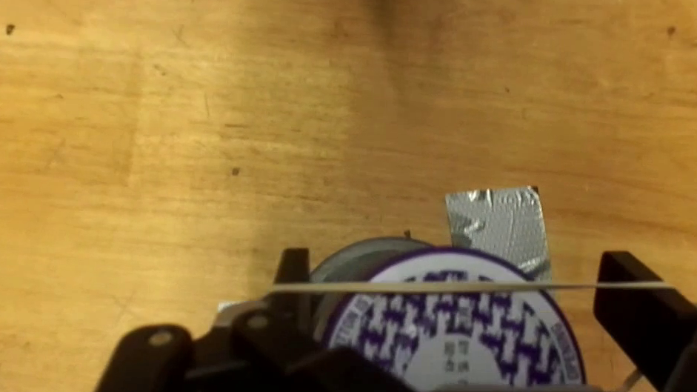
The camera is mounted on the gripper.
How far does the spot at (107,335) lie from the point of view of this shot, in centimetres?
25.5 centimetres

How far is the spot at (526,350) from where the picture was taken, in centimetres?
12.2 centimetres

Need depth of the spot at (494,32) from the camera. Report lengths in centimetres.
29.3 centimetres

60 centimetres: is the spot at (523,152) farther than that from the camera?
no

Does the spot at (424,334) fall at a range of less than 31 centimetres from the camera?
yes

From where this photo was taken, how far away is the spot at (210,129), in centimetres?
27.7 centimetres

